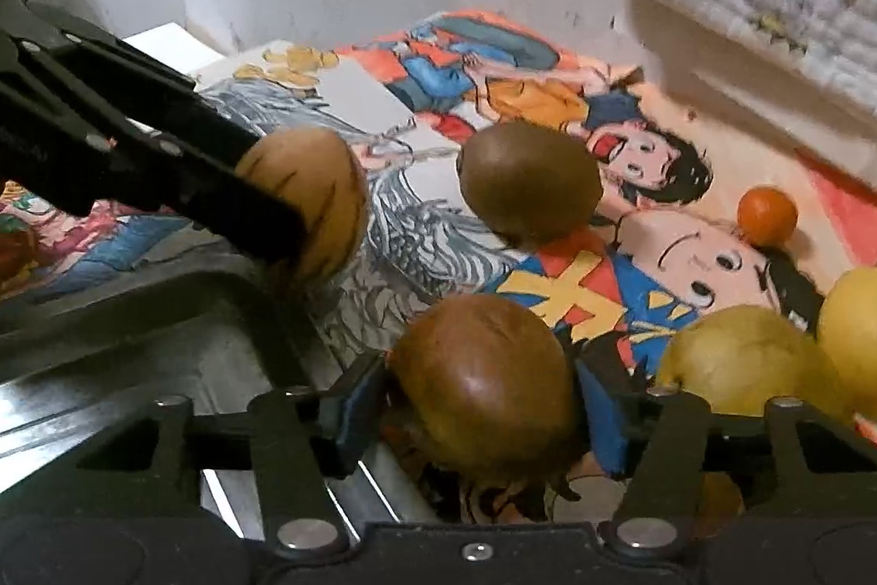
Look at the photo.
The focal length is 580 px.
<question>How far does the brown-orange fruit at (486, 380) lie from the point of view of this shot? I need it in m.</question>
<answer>Roughly 0.127 m</answer>
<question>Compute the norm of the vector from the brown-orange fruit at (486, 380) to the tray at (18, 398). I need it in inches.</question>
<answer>Roughly 7.0 in</answer>
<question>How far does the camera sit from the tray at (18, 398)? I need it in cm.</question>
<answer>Roughly 15.7 cm</answer>
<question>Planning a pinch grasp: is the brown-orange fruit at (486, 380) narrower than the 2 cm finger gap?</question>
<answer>No</answer>
